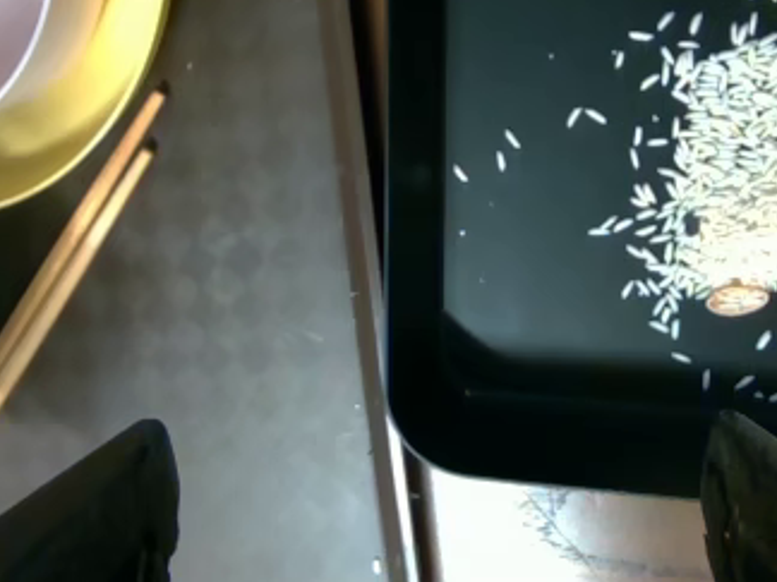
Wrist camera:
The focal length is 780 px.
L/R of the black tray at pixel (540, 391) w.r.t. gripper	right
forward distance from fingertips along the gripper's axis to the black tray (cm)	13.8
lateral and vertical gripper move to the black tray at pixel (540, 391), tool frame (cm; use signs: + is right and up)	3.8, -9.5
